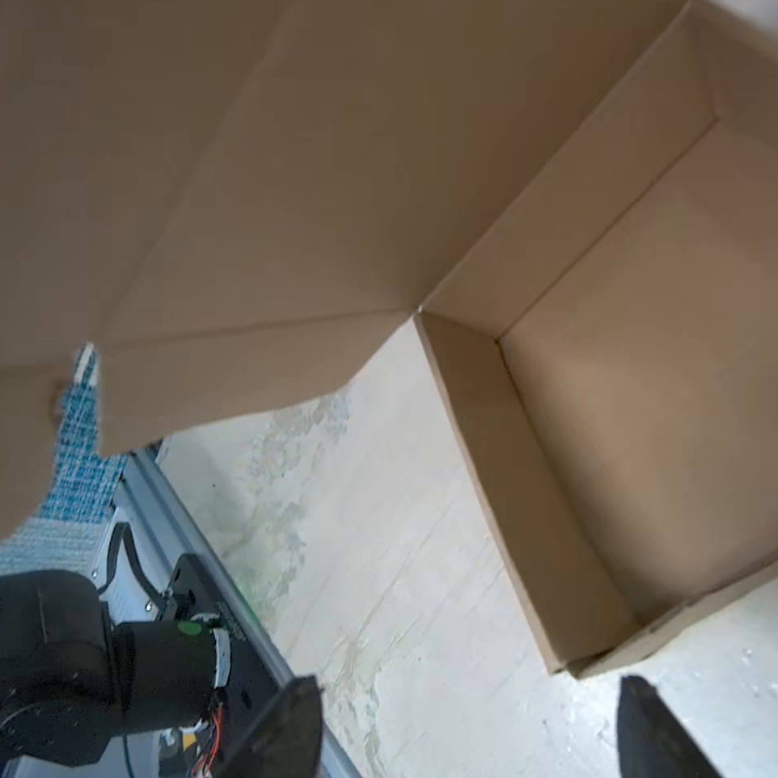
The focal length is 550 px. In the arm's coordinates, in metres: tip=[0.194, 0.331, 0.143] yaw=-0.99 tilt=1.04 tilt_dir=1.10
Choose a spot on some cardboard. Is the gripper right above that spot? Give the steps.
Cardboard: at (687, 394)
Where the gripper would land: (707, 673)
Error right in the image ≈ 0.009 m, after correcting for the viewing angle (in raw pixels, the point is left of the landing spot)
Error up in the image ≈ 0.092 m
Image right, in the arm's axes = (cos(yaw), sin(yaw)) = (cos(-0.99), sin(-0.99)) = (0.549, -0.836)
Image up, in the arm's axes = (-sin(yaw), cos(yaw)) = (0.836, 0.549)
Move = error right × image right + error up × image up = 0.009 × (0.549, -0.836) + 0.092 × (0.836, 0.549) = (0.082, 0.043) m
New position = tip + move = (0.194, 0.331) + (0.082, 0.043) = (0.276, 0.374) m
Distance to move = √(0.082² + 0.043²) = 0.093 m
Lined up (within 0.02 m)? 0.093 ≥ 0.02, so no
